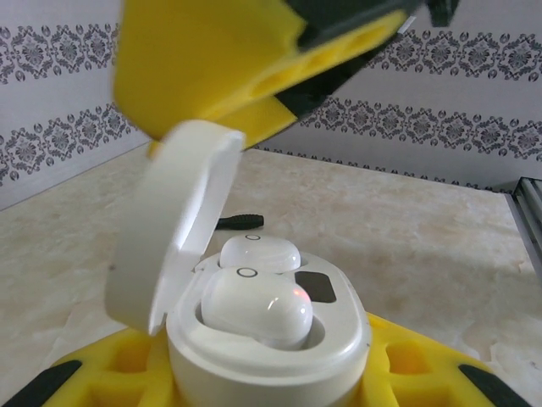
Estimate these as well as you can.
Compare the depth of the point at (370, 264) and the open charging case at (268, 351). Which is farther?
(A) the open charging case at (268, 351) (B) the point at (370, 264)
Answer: B
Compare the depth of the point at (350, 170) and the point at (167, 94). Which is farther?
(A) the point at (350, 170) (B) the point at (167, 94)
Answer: A
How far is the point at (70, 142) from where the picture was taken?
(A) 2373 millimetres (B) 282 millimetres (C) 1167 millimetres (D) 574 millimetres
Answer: D
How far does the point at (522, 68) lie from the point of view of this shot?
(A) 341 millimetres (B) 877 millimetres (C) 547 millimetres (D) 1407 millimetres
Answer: C
